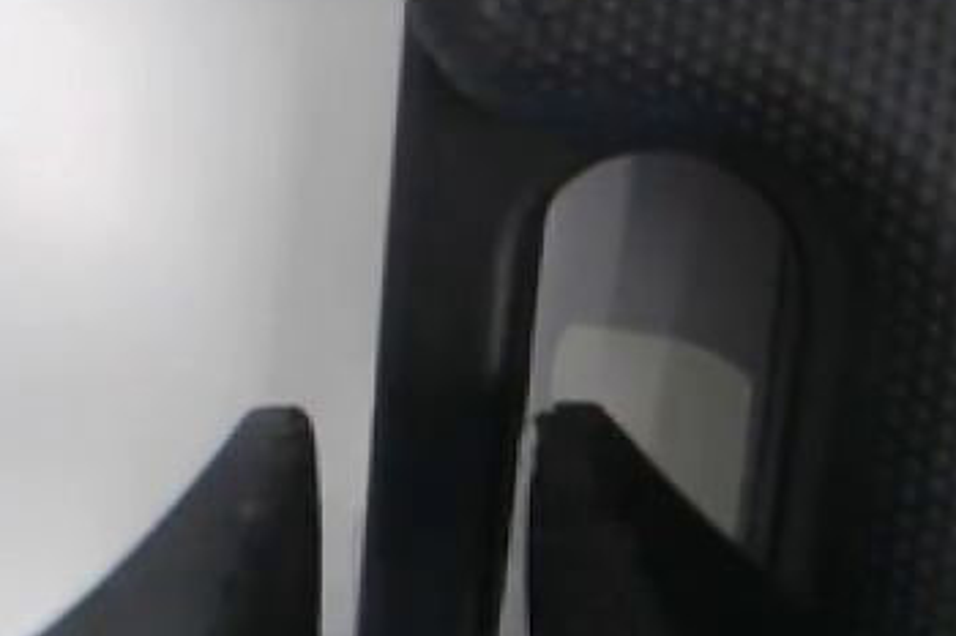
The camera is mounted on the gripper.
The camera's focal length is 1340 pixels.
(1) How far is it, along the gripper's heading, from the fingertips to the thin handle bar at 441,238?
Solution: About 1.1 centimeters
